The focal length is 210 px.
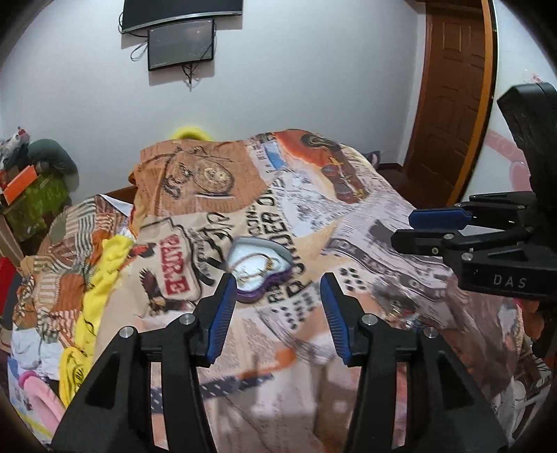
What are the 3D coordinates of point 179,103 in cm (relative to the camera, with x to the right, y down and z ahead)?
(-61.8, -74.8, 106.2)

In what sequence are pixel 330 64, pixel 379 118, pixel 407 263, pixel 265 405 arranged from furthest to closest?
1. pixel 379 118
2. pixel 330 64
3. pixel 407 263
4. pixel 265 405

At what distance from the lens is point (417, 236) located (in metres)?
0.120

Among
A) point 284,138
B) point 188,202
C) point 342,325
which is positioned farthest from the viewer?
point 284,138

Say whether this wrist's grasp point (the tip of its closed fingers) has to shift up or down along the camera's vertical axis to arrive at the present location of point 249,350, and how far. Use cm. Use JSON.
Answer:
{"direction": "down", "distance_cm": 11.2}

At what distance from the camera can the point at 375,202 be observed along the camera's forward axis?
1.472ft

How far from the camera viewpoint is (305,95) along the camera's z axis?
131.4 centimetres

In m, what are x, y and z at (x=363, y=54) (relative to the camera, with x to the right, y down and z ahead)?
(0.659, -1.341, 1.189)

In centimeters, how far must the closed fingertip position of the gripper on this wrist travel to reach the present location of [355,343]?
6.9

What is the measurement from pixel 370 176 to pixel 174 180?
56.7cm

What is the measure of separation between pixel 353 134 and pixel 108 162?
1929 mm

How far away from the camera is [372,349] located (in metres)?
0.061

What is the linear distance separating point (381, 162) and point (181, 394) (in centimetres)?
232.9

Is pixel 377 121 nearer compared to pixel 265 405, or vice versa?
pixel 265 405

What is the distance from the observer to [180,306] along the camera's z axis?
0.833 feet

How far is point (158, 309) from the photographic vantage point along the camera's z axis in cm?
24.5

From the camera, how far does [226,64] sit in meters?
1.014

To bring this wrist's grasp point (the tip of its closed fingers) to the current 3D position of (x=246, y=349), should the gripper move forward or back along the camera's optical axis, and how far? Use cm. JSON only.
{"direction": "forward", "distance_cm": 8.7}

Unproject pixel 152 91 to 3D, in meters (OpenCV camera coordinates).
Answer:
(-0.768, -0.805, 0.938)

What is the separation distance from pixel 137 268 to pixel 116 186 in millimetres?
1348

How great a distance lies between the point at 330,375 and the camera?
16.1 centimetres

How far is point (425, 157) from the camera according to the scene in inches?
65.38

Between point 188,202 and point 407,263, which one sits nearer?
point 407,263

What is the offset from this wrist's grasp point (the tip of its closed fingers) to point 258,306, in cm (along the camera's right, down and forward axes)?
(-2.9, 7.6, 14.6)

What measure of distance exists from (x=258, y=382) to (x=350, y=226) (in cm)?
27.5

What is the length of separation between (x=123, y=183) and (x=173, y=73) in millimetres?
823
